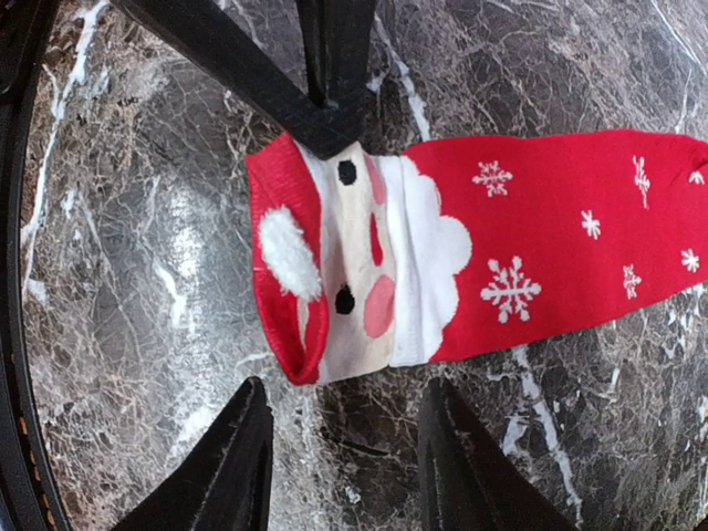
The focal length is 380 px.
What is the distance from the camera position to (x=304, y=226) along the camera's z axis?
103mm

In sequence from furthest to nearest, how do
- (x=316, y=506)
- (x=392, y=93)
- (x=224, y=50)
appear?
(x=392, y=93)
(x=316, y=506)
(x=224, y=50)

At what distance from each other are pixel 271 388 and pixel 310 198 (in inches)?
2.74

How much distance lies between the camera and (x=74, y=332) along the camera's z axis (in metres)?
0.130

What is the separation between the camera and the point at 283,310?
112 millimetres

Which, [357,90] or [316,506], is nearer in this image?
[357,90]

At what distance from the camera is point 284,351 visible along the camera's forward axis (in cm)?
10.7

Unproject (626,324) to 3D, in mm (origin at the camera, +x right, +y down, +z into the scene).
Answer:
(127, 26, 136)

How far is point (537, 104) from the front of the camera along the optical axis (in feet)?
0.483

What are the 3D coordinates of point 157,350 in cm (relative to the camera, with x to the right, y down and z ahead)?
(-7.1, 3.2, 13.1)

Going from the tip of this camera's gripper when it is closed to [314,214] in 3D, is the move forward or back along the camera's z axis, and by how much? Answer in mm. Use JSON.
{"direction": "forward", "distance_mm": 27}

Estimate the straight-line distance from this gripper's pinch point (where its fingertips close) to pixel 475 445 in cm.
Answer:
3.3

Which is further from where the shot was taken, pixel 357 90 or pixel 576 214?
pixel 576 214

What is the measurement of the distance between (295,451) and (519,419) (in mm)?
87

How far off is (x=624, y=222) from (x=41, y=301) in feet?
0.861

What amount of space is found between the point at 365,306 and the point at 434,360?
0.033m

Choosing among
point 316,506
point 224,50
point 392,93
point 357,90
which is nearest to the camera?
point 224,50

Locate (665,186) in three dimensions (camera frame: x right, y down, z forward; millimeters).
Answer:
(164, -41, 142)

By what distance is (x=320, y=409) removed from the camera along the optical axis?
130 millimetres

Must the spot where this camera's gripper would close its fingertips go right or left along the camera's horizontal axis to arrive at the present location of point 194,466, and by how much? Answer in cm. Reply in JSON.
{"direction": "left", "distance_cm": 2.4}

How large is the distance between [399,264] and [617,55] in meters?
0.184

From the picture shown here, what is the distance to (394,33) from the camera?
0.149 m

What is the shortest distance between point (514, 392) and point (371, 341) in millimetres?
62

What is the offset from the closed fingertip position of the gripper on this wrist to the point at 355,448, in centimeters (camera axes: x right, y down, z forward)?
(0.4, 3.7, 4.8)

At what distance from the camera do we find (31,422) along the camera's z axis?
0.406 feet

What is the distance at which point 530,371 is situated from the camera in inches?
5.24

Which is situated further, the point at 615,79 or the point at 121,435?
the point at 615,79
